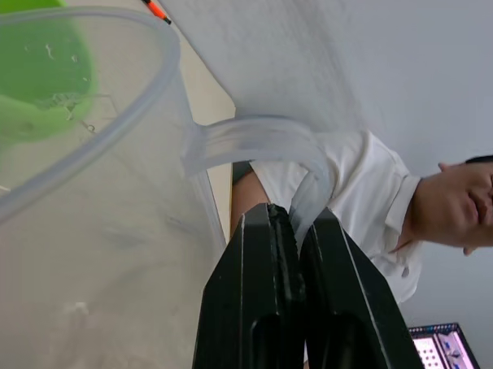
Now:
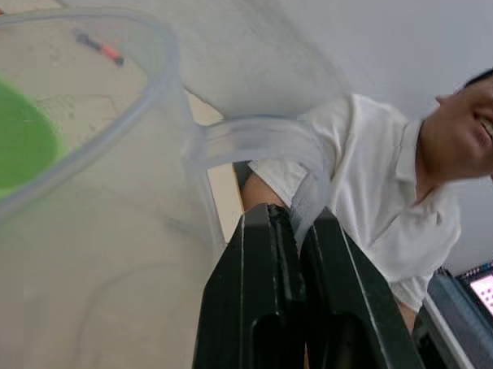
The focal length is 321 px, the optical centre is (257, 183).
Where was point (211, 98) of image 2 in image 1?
[231, 87]
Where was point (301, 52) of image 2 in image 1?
[329, 73]
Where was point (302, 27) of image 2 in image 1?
[338, 50]
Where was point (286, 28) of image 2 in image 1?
[324, 45]
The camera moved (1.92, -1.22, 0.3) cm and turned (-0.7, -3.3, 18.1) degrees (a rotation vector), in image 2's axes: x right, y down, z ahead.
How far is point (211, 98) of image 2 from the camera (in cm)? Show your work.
Same point in image 1: (231, 87)
Lens distortion: small
Corrected for the turn = (231, 87) rotated by (0.7, 3.3, -18.1) degrees = (220, 93)
Parallax in x = 220 - 211 = 9 px, too small to triangulate
Estimated depth ~ 71.5 cm
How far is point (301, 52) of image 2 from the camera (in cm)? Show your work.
Same point in image 1: (329, 73)
Lens distortion: small
Corrected for the turn = (329, 73) rotated by (0.7, 3.3, -18.1) degrees = (310, 47)
Parallax in x = 310 - 301 = 9 px, too small to triangulate
Estimated depth ~ 68.2 cm
